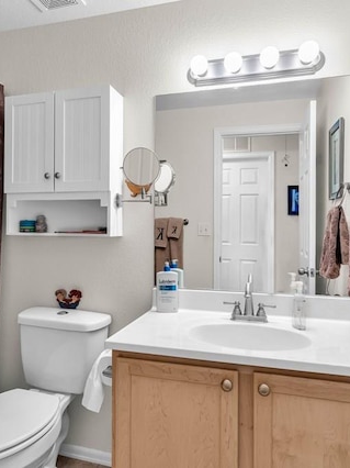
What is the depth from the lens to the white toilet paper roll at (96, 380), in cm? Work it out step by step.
Edge pixels: (111, 349), (87, 410)
True span parallel to the image plane ≈ 28.3 cm
Apparent span = √((111 − 87)² + (410 − 349)²) = 66 px
Focal length ≈ 360 px
Depth = focal length × true span / apparent span = 360 × 28.3 / 66 = 154.4 cm
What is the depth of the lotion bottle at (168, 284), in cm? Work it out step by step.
Edge pixels: (167, 262), (166, 312)
True span parallel to the image plane ≈ 23.5 cm
Apparent span = √((167 − 166)² + (312 − 262)²) = 50 px
Depth = focal length × true span / apparent span = 360 × 23.5 / 50 = 169.2 cm
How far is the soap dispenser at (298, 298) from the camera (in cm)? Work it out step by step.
Edge pixels: (297, 273), (300, 330)
True span parallel to the image plane ≈ 23.6 cm
Apparent span = √((300 − 297)² + (330 − 273)²) = 57 px
Depth = focal length × true span / apparent span = 360 × 23.6 / 57 = 149.1 cm
